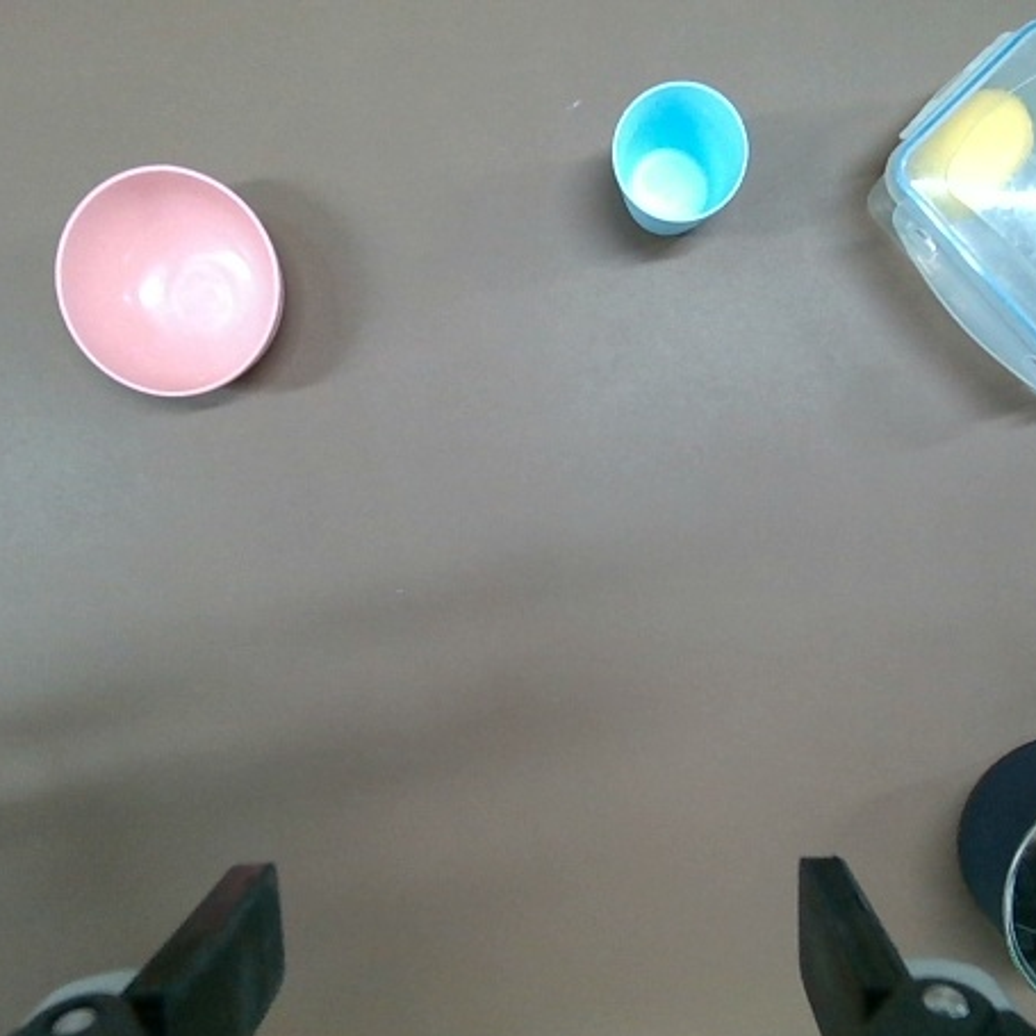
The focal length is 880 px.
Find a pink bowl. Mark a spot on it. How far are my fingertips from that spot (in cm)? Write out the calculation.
Where the fingertips would meet: pixel (543, 870), depth ≈ 16.4 cm
Pink bowl: pixel (169, 278), depth ≈ 56.4 cm
Ahead = object depth - fingertip depth = 56.4 - 16.4 = 40.0 cm
Right of the fingertips ≈ -26.8 cm
Down from the fingertips ≈ -23.5 cm
Distance = √(ahead² + right² + down²) = √(40.0² + (-26.8)² + (-23.5)²) = 53.6 cm
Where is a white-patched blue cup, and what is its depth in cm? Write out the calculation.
Location: (679, 142)
Edge pixels: (613, 158), (747, 158)
Size in the image = 747 - 613 = 134 px
Actual size ≈ 8.1 cm
Distance from the camera = focal length × actual size / size in the image = 880 × 8.1 / 134 = 53.2 cm
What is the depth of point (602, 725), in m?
0.618
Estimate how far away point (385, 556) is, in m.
0.601
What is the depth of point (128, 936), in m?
0.634
